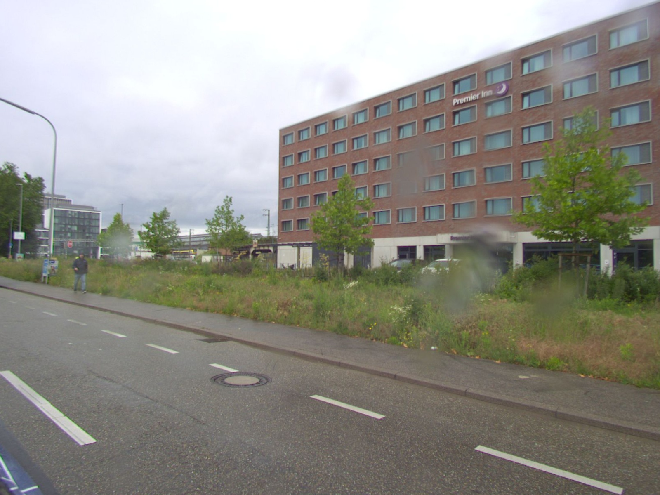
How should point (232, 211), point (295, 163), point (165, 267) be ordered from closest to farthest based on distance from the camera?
1. point (232, 211)
2. point (165, 267)
3. point (295, 163)

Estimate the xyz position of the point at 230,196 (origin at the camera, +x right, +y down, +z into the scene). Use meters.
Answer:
(-6.63, -3.28, 27.24)

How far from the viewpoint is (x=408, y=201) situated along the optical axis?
44095 millimetres

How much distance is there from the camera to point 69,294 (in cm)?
1638

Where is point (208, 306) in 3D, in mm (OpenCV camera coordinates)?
(-3545, 1681, 11996)

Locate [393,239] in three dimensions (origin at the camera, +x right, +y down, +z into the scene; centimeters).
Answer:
(697, -83, 4519)

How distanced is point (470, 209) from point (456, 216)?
1683mm

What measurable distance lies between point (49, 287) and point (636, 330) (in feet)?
72.0

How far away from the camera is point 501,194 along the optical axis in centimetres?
3746

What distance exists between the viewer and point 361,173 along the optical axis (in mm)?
48536

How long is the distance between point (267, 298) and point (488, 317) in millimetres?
6827

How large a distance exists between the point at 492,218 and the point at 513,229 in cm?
207

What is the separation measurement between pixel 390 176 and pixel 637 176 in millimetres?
34034

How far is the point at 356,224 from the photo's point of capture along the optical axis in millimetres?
20568

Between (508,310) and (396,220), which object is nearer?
(508,310)

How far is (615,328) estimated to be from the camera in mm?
6886

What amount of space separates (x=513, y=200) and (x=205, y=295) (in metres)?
31.2

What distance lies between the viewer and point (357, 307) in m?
10.1

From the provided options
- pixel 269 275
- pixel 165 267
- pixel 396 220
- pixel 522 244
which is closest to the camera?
pixel 269 275

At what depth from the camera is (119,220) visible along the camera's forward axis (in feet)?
135

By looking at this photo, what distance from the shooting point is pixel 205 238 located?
1074 inches

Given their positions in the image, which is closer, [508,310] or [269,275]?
[508,310]
